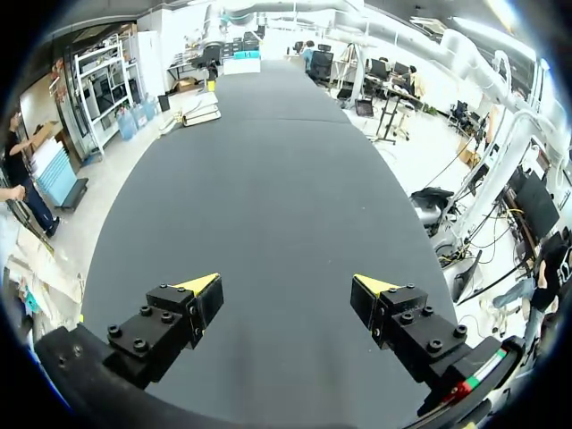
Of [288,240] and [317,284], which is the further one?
[288,240]

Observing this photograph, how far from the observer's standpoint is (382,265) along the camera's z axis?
26.9cm

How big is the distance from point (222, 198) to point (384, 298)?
0.323 metres

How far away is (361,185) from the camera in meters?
0.386

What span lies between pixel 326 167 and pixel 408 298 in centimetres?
38.3

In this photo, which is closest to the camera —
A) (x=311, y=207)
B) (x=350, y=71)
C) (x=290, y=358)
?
(x=290, y=358)

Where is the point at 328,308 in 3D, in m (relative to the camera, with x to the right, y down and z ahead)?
(0.057, 0.129, 0.227)

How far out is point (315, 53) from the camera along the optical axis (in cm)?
298.5

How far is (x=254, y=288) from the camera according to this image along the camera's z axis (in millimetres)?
242

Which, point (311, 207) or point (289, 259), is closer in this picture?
point (289, 259)

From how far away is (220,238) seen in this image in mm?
288

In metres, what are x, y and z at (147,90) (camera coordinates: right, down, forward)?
(-3.108, -2.752, 2.719)

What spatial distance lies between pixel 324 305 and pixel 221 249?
172 mm

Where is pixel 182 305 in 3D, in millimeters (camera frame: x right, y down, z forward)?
(-42, 38, 63)

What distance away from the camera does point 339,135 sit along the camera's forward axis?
52.9cm

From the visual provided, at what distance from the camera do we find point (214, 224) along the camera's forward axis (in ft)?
0.995

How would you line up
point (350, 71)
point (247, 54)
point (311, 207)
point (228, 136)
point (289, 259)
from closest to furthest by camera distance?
point (289, 259) < point (311, 207) < point (228, 136) < point (247, 54) < point (350, 71)

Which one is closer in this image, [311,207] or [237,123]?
[311,207]

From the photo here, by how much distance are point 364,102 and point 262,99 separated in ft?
5.291

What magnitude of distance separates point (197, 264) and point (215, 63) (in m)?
0.686

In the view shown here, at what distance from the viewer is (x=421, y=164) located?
1.928 meters

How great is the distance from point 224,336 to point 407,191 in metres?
1.906

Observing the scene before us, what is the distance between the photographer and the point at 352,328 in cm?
20.9
